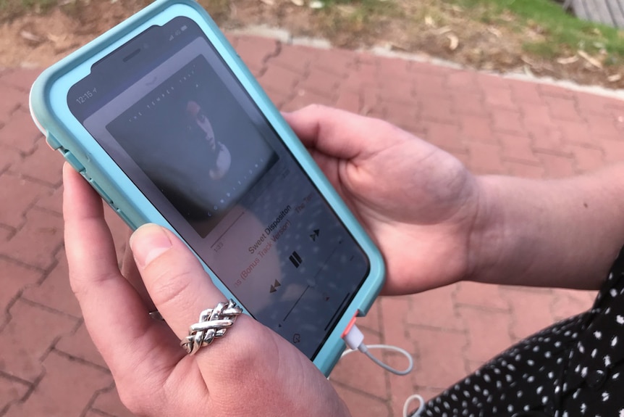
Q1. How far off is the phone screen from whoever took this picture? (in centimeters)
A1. 23.9 centimeters.

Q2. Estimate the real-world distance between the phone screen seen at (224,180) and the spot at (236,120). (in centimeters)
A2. 2.5 centimeters.

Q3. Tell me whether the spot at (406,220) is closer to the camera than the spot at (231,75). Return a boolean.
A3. False

